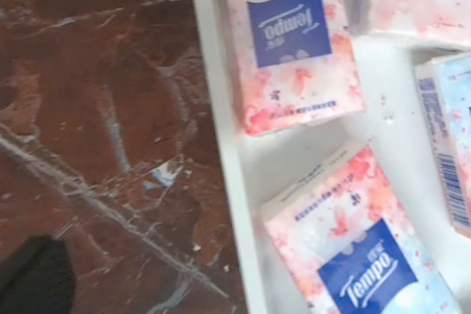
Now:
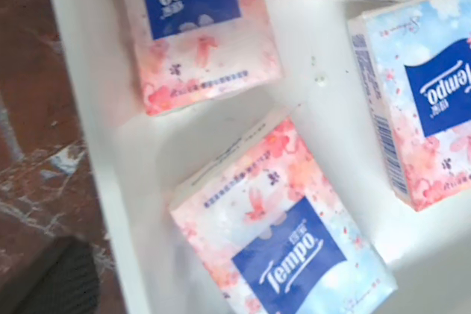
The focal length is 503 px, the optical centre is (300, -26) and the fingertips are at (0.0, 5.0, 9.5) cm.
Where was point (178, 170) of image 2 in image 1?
[265, 188]
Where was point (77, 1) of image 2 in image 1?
[209, 28]
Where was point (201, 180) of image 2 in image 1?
[291, 197]
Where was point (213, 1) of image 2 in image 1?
[308, 39]
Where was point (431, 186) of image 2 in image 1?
out of view
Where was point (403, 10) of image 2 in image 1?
[468, 59]
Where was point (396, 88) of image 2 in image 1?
[462, 127]
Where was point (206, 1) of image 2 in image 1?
[303, 38]
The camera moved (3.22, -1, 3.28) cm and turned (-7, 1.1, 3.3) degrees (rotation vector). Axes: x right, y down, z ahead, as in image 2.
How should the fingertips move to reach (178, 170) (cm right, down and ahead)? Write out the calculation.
In image 1: (265, 188)
Lens distortion: small
With the camera's turn undone = (265, 188) rotated by (7, -1.1, -3.3) degrees = (267, 121)
Shift in x = 267 - 178 = 89 px
Pixels from centre = 267 - 300 = -33 px
Depth = (focal length * move right - pixels from centre * move ahead) / shift = (503 * 3.22 - (-33) * 3.28) / 89 = (1619.66 - (-108.24)) / 89 = 1727.9 / 89 = 19.4 cm
Right of the camera ~ -4.7 cm
Down from the camera ~ 7.1 cm
Offset = (right, down, depth) - fingertips = (-4.7, 7.1, 19.4) - (0.0, 5.0, 9.5) = (-4.7, 2.1, 9.9) cm
Would the fingertips close on that exact spot? no
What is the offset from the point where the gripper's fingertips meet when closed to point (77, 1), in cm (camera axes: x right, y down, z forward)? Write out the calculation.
In image 1: (209, 28)
Lens distortion: small
With the camera's turn undone = (209, 28) rotated by (7, -1.1, -3.3) degrees = (201, -28)
Shift in x = 201 - 77 = 124 px
Pixels from centre = 201 - 300 = -99 px
Depth = (focal length * move right - pixels from centre * move ahead) / shift = (503 * 3.22 - (-99) * 3.28) / 124 = (1619.66 - (-324.72)) / 124 = 1944.38 / 124 = 15.7 cm
Right of the camera = (x - centre x) * depth / focal length = (77 - 300) * 15.7 / 503 = -7.0 cm
Down from the camera = (y - centre y) * depth / focal length = (1 - (-26)) * 15.7 / 503 = 0.8 cm
Offset = (right, down, depth) - fingertips = (-7.0, 0.8, 15.7) - (0.0, 5.0, 9.5) = (-7.0, -4.2, 6.2) cm
Would the fingertips close on that exact spot? no
